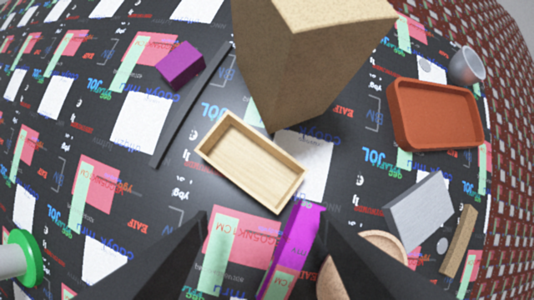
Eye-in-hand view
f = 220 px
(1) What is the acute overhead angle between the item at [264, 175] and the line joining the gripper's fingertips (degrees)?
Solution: 37
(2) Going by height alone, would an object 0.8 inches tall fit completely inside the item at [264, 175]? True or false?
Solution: True
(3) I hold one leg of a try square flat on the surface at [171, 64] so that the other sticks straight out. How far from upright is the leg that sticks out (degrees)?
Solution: 0
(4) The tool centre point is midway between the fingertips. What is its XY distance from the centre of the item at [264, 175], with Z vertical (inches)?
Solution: 2.0
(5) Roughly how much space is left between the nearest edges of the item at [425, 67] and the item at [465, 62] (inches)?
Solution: 1.6
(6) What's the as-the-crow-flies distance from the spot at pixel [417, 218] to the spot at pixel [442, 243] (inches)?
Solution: 3.2
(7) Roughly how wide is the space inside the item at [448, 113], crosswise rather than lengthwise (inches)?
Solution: 3.2
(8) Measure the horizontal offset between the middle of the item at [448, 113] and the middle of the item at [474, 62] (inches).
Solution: 4.5
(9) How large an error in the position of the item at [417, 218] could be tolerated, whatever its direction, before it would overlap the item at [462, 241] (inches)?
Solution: 1.5
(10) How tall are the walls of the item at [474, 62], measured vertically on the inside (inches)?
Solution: 1.8
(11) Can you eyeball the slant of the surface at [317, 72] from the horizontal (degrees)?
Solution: 90
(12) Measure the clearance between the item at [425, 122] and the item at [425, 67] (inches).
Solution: 1.1
